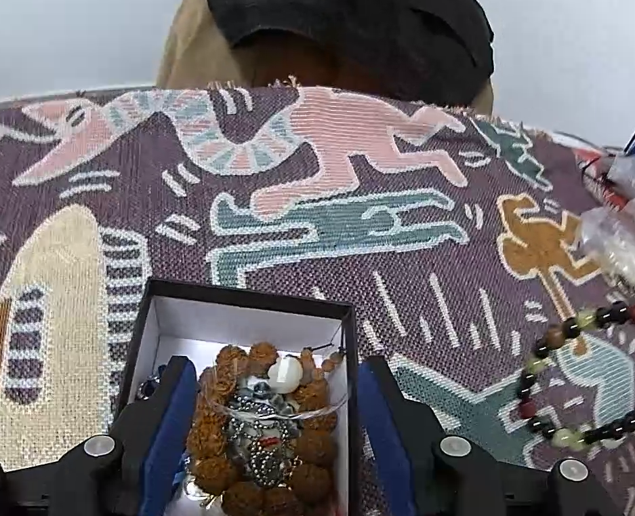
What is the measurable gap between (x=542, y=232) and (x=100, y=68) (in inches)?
64.28

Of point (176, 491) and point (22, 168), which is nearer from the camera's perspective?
point (176, 491)

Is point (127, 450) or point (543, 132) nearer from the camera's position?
point (127, 450)

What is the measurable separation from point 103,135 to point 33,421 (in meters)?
0.250

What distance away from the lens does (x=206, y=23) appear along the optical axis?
1.538 feet

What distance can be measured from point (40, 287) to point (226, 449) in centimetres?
16.2

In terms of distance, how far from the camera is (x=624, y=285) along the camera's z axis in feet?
1.263

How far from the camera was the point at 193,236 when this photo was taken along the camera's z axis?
0.932 ft

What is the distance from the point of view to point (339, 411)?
193mm

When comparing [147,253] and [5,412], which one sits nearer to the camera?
[5,412]

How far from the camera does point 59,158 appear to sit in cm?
29.9

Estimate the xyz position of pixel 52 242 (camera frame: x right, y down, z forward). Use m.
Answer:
(-0.185, -0.011, 0.250)

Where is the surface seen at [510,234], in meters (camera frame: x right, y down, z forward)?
(0.189, -0.023, 0.376)

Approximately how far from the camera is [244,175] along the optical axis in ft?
1.105

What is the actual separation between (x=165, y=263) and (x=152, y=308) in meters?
0.076

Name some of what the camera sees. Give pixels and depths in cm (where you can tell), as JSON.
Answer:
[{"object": "thin silver hoop", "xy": [272, 413]}, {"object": "black garment", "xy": [339, 3], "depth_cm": 50.8}, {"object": "black jewelry box", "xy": [343, 322], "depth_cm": 20.9}]

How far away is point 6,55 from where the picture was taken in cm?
113.6

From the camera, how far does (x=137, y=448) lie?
0.247 ft
